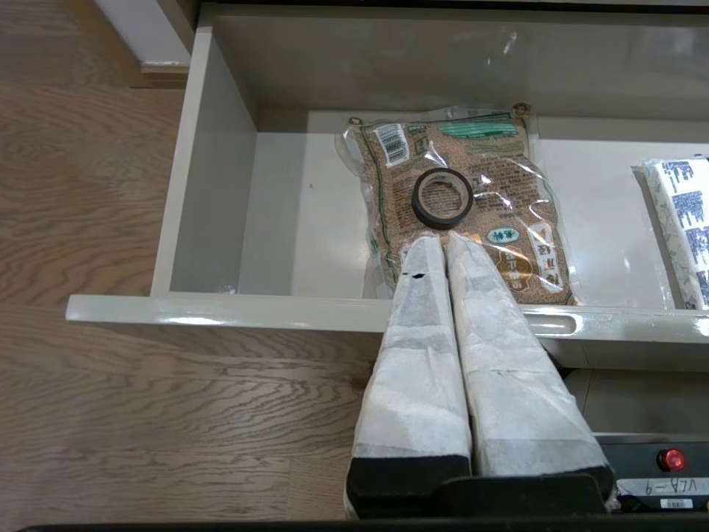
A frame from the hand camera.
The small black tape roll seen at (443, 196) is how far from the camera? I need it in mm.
roughly 512mm
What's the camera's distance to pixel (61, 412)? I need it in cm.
roughly 93cm
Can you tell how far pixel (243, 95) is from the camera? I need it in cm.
roughly 55cm
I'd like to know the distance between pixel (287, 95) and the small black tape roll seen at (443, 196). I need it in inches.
roughly 9in
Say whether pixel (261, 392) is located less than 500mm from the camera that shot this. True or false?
false
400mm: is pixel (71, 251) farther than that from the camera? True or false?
true
